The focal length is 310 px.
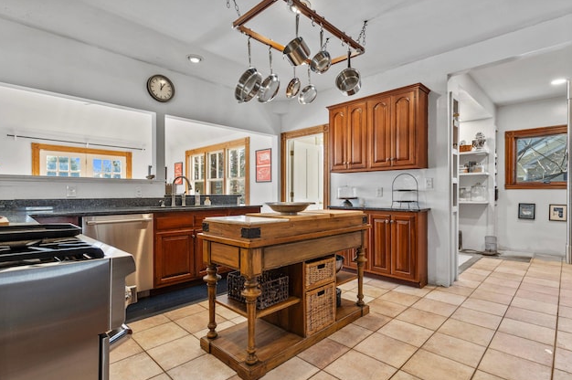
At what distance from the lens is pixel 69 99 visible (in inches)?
126

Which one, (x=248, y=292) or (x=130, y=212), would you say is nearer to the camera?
(x=248, y=292)

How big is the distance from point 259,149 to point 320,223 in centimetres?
391

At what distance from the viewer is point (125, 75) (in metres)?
3.49

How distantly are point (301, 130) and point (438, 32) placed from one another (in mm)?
2425

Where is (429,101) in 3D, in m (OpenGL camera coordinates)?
(1.68, 1.03, -3.57)

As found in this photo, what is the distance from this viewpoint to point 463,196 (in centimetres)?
568

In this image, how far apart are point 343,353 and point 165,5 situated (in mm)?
2985

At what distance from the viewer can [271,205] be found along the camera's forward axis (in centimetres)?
224

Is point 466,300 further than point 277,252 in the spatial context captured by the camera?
Yes

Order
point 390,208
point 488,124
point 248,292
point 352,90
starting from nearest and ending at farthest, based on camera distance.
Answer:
point 248,292, point 352,90, point 390,208, point 488,124

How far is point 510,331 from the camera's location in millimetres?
2366

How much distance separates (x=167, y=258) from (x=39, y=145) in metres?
3.94

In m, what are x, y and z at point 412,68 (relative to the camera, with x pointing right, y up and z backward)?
(1.53, 1.48, -3.72)

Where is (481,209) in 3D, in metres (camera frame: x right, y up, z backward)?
(3.52, -0.36, -5.52)

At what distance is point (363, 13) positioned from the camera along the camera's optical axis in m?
2.64

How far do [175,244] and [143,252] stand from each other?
13.0 inches

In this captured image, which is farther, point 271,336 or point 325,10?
point 325,10

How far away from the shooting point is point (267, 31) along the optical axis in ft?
9.66

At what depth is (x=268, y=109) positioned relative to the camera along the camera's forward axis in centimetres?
512

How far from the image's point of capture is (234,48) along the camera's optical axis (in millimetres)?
3322

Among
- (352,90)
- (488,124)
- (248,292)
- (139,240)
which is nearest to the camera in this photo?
(248,292)

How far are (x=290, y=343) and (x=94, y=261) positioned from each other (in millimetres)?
1640
